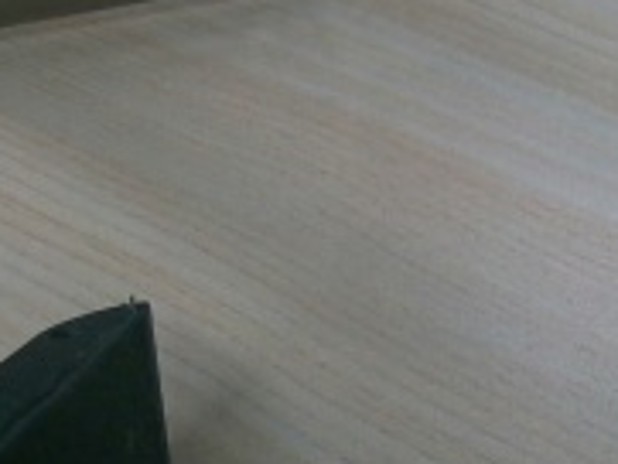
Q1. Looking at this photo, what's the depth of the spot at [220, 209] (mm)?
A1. 120 mm.

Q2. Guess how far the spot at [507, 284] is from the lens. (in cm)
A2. 10.5 cm.

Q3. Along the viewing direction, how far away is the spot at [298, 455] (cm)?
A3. 9.7 cm.

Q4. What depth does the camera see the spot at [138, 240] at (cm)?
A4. 11.9 cm.

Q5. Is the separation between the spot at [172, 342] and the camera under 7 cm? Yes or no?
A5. No.

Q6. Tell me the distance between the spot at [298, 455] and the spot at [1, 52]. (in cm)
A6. 9.2 cm.

